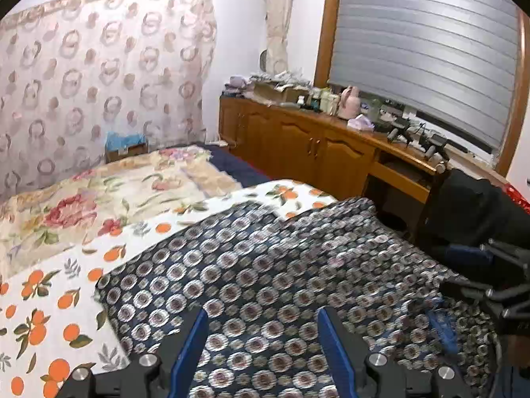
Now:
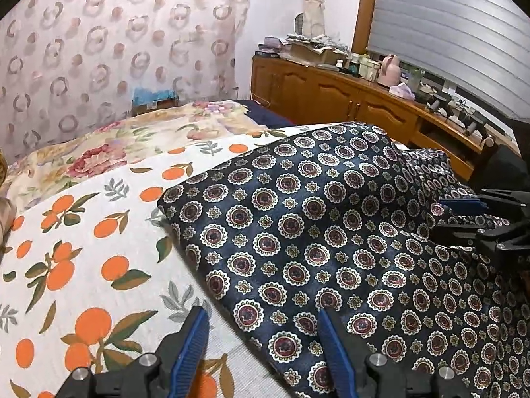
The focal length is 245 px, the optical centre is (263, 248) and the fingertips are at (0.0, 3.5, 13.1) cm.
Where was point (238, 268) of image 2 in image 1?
[139, 336]
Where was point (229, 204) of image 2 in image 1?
[136, 290]
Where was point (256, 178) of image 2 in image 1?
[154, 270]
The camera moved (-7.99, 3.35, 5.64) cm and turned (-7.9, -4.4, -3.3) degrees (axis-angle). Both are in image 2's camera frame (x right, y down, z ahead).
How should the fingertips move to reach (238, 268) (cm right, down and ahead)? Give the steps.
Same point in image 1: (139, 336)
Lens distortion: too large to triangulate
Depth by eye: about 13.7 cm
Right of the camera = (x - centre x) * depth / focal length = (238 - 263) * 13.7 / 245 = -1.4 cm
Down from the camera = (y - centre y) * depth / focal length = (268 - 248) * 13.7 / 245 = 1.1 cm
From the fingertips = (right, down, depth) - fingertips = (-1.4, 1.1, 13.7) - (0.0, 3.5, 13.1) = (-1.4, -2.4, 0.6) cm
Between the fingers? no
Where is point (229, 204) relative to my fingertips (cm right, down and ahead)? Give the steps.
Same point in image 1: (136, 290)
Lens distortion: too large to triangulate
Depth by eye: about 15.6 cm
Right of the camera = (x - centre x) * depth / focal length = (229 - 263) * 15.6 / 245 = -2.2 cm
Down from the camera = (y - centre y) * depth / focal length = (204 - 248) * 15.6 / 245 = -2.8 cm
From the fingertips = (right, down, depth) - fingertips = (-2.2, -2.8, 15.6) - (0.0, 3.5, 13.1) = (-2.2, -6.3, 2.5) cm
Between the fingers? no
